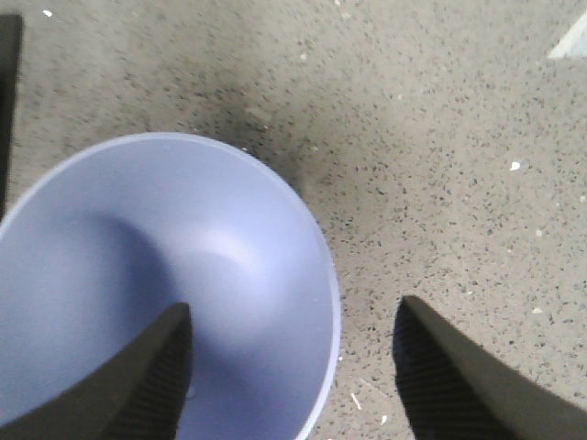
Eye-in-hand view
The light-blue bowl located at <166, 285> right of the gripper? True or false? false
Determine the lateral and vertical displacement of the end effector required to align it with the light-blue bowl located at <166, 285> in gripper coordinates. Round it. Go 0.07 m left and 0.05 m down.
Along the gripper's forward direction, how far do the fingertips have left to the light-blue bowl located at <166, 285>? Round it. That'd be 0.12 m.
